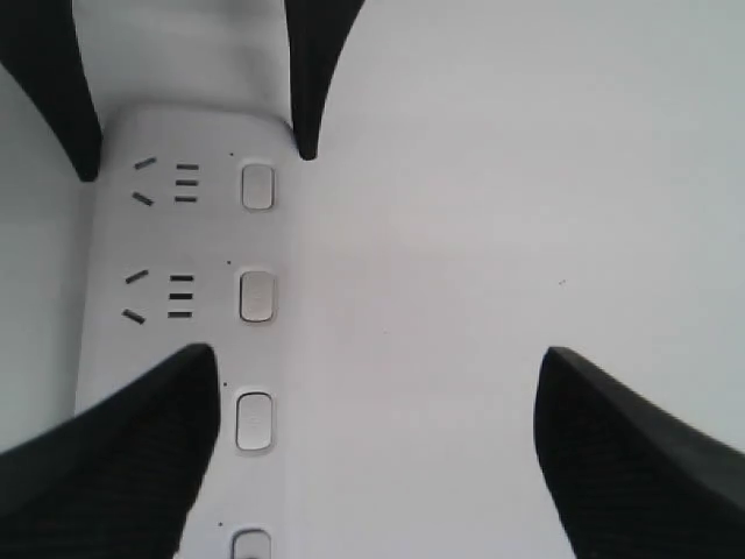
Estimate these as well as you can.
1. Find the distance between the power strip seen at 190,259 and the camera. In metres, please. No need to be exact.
0.20 m or so.
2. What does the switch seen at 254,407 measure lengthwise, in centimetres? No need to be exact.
I'd guess 2 cm.
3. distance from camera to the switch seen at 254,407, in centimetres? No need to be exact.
20 cm or so.
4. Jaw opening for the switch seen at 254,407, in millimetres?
Looks like 12 mm.
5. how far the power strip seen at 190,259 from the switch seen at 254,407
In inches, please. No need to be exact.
approx 2 in
